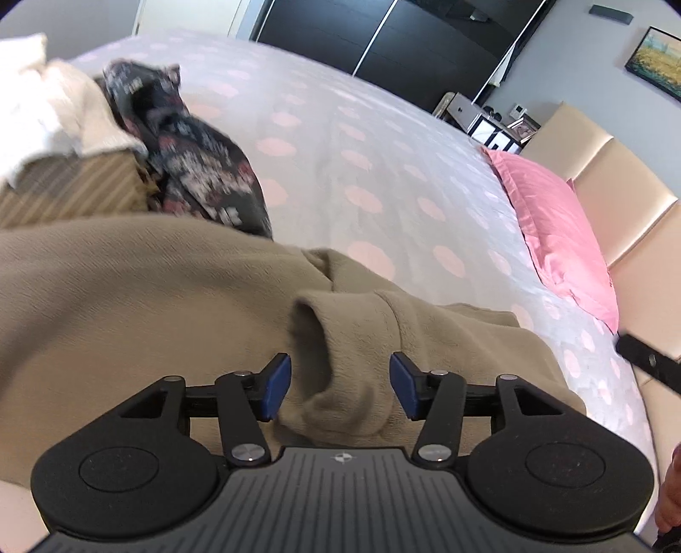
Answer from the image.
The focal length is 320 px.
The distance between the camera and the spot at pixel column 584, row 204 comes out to 108cm.
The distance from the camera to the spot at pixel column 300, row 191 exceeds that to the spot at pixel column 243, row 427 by 39cm.
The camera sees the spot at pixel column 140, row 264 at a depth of 18cm.
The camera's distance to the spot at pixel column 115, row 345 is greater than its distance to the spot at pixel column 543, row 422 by 12cm.
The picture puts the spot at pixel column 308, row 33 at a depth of 166cm.
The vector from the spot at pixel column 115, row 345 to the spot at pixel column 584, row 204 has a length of 158cm.
